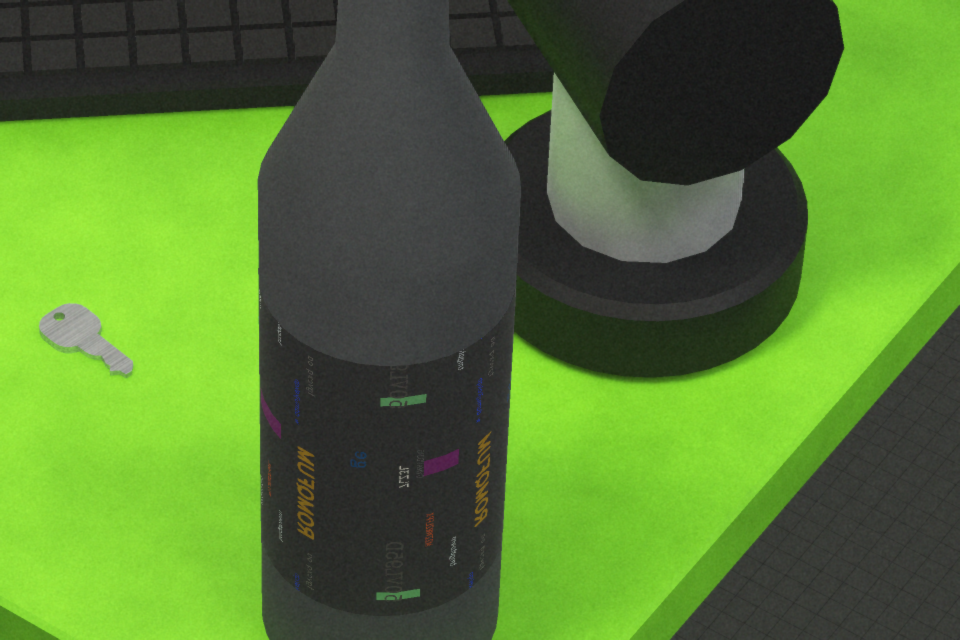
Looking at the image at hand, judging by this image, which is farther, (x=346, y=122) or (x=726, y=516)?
(x=726, y=516)

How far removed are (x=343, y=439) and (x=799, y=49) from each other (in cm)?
21.6

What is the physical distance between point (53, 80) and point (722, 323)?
0.27m

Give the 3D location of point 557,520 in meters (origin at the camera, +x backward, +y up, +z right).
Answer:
(-1.315, -0.066, 0.025)

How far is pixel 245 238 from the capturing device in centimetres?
140.4

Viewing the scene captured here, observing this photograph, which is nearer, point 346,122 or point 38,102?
point 346,122

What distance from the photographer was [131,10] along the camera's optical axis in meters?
1.47

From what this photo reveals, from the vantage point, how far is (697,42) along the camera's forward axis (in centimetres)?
126.3

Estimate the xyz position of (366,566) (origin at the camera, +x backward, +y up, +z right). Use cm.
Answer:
(-121.5, -7.5, -3.4)

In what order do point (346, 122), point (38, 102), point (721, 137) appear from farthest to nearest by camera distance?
point (38, 102) > point (721, 137) > point (346, 122)

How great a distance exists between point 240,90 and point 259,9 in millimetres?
38

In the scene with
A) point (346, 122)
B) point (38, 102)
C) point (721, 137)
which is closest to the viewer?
point (346, 122)

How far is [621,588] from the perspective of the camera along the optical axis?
4.248 feet

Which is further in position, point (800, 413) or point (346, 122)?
point (800, 413)

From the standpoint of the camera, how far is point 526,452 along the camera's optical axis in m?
1.34

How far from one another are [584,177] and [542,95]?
0.433ft

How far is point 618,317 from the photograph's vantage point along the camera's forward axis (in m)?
1.34

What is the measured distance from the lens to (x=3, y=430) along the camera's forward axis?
133.5 centimetres

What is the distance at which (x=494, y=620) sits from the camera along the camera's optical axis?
1.27 metres

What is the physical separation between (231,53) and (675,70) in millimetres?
236

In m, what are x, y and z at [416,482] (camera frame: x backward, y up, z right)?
(-1.190, -0.048, -0.019)

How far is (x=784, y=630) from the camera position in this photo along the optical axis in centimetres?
244.0
